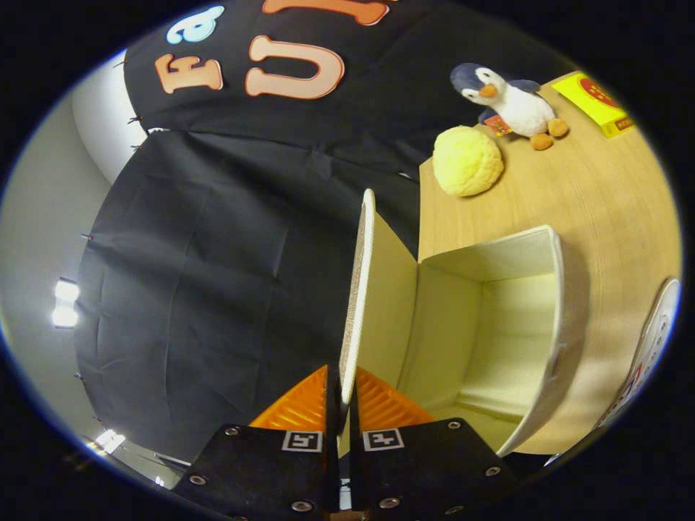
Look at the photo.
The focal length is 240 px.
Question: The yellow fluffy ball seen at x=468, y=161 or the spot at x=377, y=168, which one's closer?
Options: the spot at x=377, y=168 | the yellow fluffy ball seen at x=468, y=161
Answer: the yellow fluffy ball seen at x=468, y=161

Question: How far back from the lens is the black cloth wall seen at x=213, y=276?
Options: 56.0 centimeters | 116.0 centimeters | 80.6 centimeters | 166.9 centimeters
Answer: 80.6 centimeters

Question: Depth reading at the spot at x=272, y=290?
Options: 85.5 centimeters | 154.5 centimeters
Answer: 85.5 centimeters

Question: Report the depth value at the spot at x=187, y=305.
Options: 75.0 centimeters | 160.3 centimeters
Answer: 75.0 centimeters

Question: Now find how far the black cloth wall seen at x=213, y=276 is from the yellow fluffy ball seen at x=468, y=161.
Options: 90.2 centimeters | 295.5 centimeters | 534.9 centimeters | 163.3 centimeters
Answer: 90.2 centimeters

